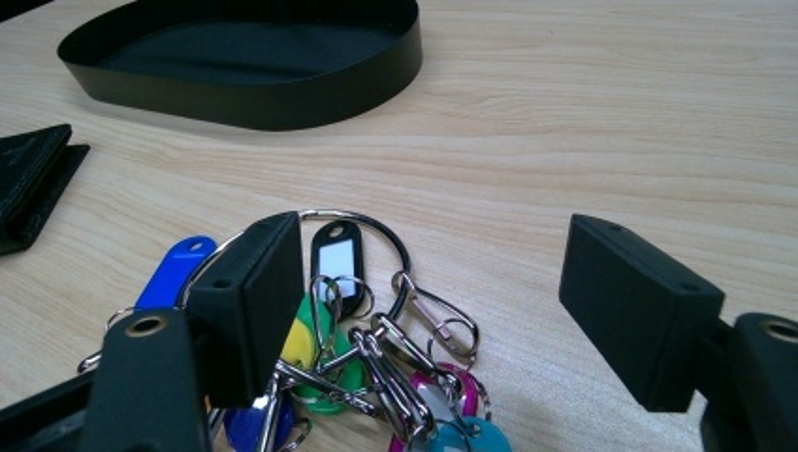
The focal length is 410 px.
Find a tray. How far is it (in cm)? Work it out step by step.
Pixel: (255, 57)
Edge pixels: (66, 65), (420, 65)
Size in the image = 420 - 66 = 354 px
Real size ≈ 24.3 cm
Distance = focal length × real size / size in the image = 410 × 24.3 / 354 = 28.1 cm
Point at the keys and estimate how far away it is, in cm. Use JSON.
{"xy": [377, 339], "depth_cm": 12.7}
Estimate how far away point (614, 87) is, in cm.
22.6
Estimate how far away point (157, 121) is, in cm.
26.5
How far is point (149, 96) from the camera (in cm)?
26.3
